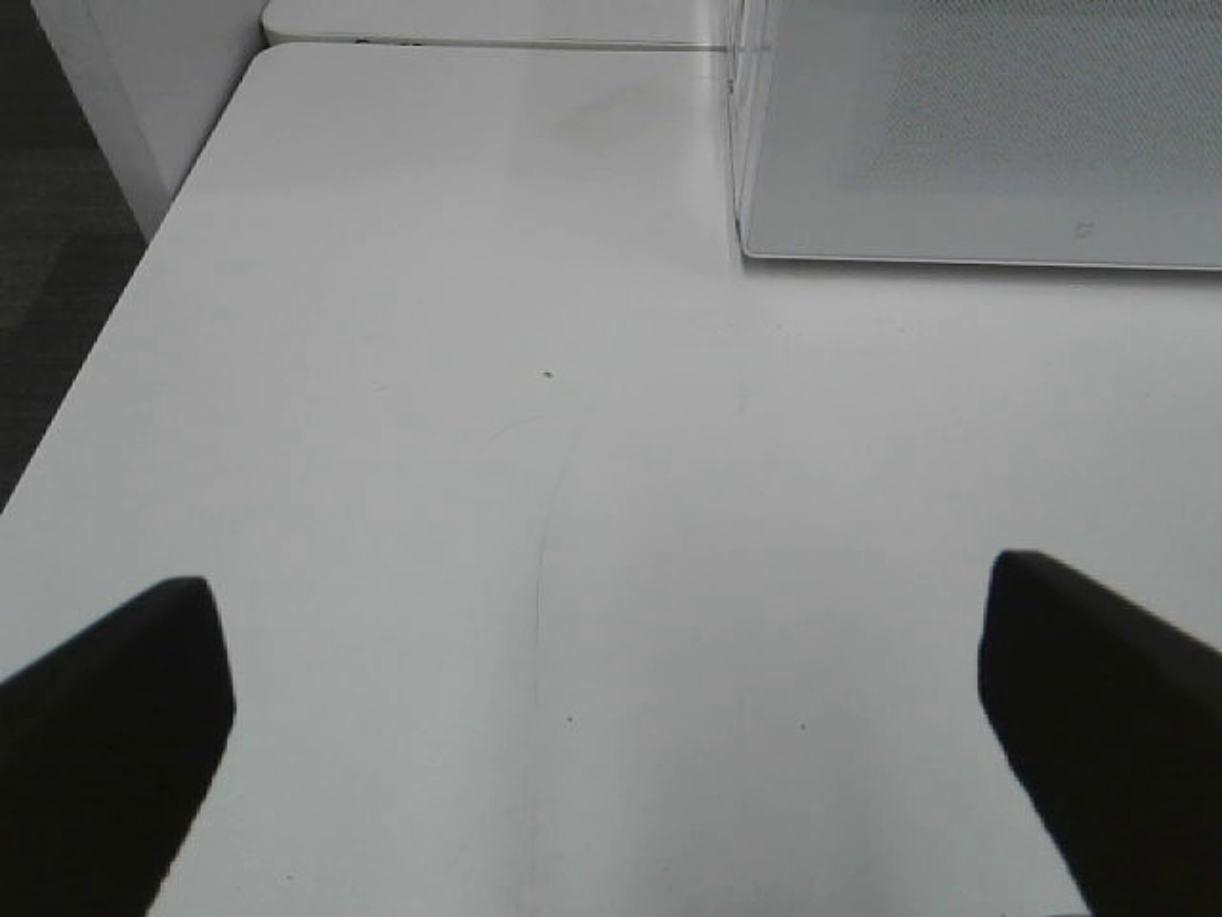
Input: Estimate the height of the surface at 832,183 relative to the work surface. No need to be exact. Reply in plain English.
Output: It's 64 millimeters up.
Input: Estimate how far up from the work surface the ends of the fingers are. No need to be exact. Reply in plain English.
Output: The drop is 243 millimeters.
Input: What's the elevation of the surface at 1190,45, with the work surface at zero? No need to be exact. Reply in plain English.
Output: Its height is 140 millimeters.
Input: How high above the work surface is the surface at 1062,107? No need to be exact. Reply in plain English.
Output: It's 108 millimeters up.
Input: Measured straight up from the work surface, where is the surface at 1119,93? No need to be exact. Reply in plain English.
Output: It's 115 millimeters up.
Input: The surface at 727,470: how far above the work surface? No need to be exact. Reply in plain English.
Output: It's 0 millimeters up.
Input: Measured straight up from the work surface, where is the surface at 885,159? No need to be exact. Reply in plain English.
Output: Its height is 78 millimeters.
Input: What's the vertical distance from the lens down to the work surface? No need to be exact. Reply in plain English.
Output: It's 355 millimeters up.
